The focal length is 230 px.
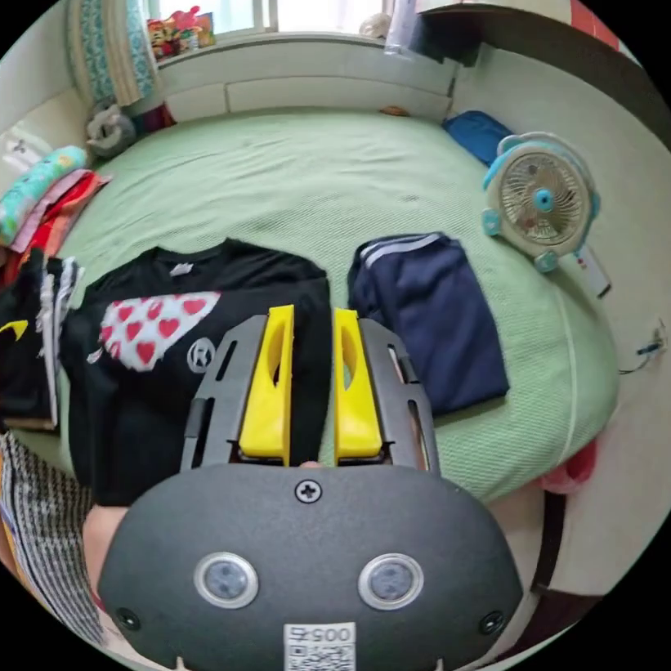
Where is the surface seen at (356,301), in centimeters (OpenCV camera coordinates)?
(3.2, -5.0, 33.3)

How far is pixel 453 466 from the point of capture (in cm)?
28.6

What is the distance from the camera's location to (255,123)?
78.3 cm

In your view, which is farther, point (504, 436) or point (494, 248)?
point (494, 248)

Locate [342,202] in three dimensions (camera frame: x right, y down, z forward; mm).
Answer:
(22, -313, 484)

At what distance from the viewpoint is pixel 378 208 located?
19.12 inches

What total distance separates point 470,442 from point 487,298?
0.272 m

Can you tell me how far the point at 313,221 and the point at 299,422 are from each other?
1.298ft

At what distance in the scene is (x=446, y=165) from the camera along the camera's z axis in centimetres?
66.5

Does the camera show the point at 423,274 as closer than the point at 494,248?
Yes

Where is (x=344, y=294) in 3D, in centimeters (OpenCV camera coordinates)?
(1.5, -6.8, 37.6)

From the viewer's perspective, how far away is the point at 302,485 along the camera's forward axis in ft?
0.159

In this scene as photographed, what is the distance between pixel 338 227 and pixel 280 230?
0.405 ft

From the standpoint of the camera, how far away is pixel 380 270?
0.337 m

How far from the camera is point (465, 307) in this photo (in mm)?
357

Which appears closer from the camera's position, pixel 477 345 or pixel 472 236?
pixel 477 345

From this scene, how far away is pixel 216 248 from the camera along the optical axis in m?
0.403

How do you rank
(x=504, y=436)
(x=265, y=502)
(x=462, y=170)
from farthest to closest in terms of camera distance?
(x=462, y=170), (x=504, y=436), (x=265, y=502)

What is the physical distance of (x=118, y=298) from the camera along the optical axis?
0.338 m

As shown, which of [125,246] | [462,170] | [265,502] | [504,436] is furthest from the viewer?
[462,170]

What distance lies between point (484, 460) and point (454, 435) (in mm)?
78

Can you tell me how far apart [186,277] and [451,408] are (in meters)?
0.508

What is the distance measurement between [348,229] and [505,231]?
425mm
